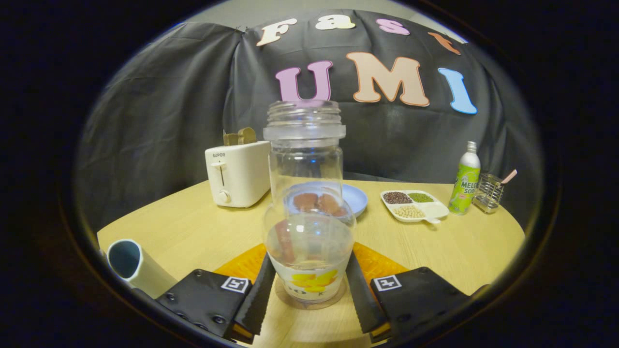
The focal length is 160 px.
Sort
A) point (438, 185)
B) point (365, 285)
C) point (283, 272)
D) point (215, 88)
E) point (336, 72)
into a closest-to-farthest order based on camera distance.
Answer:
1. point (365, 285)
2. point (283, 272)
3. point (438, 185)
4. point (336, 72)
5. point (215, 88)

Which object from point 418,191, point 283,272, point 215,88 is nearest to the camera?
point 283,272

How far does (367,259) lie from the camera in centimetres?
10.1

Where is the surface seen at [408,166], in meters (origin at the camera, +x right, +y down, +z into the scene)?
(0.396, -0.063, 0.570)

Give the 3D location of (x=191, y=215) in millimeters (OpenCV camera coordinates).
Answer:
(-281, 94, 277)

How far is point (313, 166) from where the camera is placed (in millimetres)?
77

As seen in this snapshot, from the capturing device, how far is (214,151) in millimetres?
289

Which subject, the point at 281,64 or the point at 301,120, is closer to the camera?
the point at 301,120

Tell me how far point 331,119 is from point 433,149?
2.155 feet

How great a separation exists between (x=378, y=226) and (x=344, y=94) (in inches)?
23.74

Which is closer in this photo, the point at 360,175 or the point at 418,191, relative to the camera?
the point at 418,191

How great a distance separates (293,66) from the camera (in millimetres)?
602

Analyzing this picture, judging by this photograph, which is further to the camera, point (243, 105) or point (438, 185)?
point (243, 105)

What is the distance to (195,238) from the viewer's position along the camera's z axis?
0.20m

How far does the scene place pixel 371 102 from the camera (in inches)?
21.27

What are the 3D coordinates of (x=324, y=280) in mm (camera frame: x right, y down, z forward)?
(8, 78, 87)

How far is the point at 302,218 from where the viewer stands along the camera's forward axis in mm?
84

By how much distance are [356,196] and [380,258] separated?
0.25 m

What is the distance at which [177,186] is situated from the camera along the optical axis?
57.9cm

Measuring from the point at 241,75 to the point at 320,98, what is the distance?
2.042ft

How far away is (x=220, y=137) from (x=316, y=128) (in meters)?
0.98

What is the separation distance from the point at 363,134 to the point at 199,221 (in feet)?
2.10

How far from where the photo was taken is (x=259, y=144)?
0.37 m
